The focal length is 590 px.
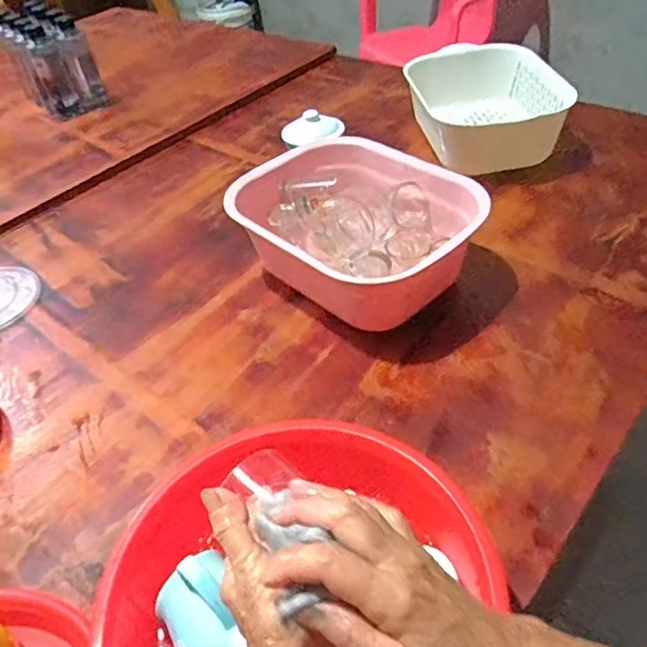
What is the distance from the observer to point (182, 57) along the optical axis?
1406 millimetres

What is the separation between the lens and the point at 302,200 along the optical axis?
0.756m

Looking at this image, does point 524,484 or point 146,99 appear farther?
point 146,99

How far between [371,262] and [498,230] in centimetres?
22.5

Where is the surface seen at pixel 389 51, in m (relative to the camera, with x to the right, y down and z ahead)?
(0.198, -0.818, 1.763)

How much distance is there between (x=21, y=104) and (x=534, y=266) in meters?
1.115

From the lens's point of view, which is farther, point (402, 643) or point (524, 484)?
point (524, 484)

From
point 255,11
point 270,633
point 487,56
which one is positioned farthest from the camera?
point 255,11

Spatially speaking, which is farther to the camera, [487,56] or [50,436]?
[487,56]

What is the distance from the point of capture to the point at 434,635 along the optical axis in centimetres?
28.8

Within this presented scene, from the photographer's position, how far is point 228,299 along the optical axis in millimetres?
765

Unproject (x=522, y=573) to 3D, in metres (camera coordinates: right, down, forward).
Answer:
(0.164, 0.205, 0.481)

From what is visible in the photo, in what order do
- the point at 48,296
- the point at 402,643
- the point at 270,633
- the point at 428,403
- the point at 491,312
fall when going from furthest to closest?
1. the point at 48,296
2. the point at 491,312
3. the point at 428,403
4. the point at 270,633
5. the point at 402,643

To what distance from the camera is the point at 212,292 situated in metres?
0.782

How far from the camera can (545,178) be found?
2.869 feet

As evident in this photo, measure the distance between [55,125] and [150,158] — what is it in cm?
25.4

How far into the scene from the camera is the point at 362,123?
104.4 cm

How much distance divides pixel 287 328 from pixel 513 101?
1.949 feet

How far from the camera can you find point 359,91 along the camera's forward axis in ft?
3.909

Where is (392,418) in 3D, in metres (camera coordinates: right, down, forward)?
(0.071, 0.097, 0.602)

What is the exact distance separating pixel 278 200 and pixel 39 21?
2.428ft

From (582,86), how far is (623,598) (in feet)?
5.412

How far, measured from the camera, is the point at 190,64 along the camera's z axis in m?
1.364
